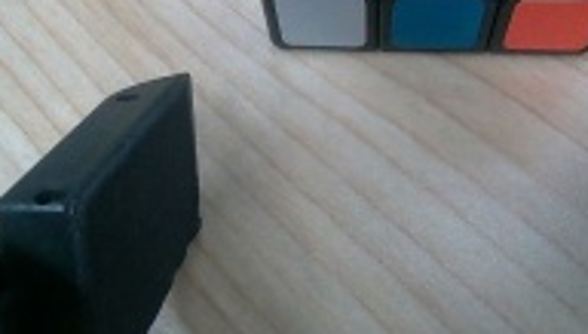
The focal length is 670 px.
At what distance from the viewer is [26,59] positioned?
12.1cm

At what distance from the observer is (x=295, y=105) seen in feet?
0.367

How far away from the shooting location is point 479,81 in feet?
0.362

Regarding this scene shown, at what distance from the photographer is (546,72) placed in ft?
0.360

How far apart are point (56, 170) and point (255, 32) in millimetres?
59

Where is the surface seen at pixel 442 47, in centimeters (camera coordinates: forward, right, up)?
(11.0, 2.5, 2.0)

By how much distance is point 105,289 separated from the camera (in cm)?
6.7

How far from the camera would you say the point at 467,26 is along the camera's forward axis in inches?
3.78

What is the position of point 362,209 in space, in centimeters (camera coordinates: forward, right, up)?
(10.4, 1.1, -0.6)

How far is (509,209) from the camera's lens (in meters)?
0.102

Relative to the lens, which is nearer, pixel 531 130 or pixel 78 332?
pixel 78 332

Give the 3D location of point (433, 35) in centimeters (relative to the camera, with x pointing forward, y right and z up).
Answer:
(10.5, 2.3, 2.1)

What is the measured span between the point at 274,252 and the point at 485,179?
0.035m

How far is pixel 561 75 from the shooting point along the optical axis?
10.9 centimetres

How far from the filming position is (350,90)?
0.112 meters

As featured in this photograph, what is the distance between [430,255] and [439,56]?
35 mm

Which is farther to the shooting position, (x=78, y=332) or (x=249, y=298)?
(x=249, y=298)

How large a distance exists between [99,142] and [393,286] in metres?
0.049

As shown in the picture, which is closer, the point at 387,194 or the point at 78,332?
the point at 78,332

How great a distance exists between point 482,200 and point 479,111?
0.016 meters

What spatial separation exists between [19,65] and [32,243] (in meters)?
0.067
